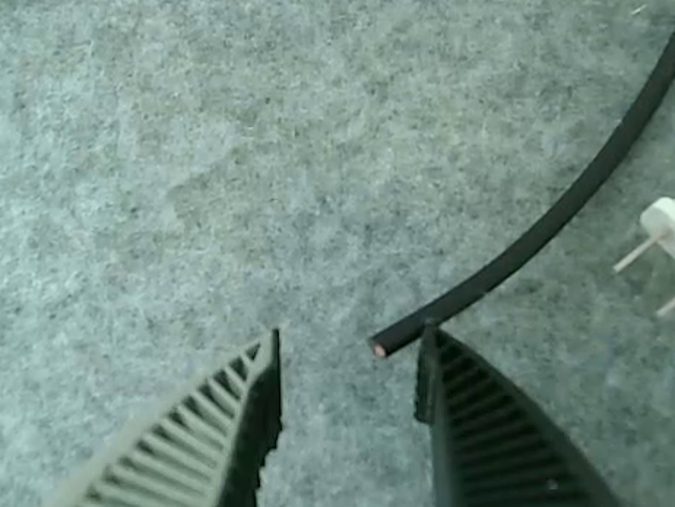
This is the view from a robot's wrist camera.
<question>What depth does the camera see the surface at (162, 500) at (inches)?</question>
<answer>About 3.4 inches</answer>
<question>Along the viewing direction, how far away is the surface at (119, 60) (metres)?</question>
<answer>About 0.193 metres</answer>
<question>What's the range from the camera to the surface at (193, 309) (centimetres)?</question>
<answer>About 16.9 centimetres</answer>
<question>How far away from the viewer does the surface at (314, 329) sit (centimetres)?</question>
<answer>About 16.0 centimetres</answer>
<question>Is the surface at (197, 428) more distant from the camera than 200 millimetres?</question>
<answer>No</answer>
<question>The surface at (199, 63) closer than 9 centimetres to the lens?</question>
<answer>No</answer>
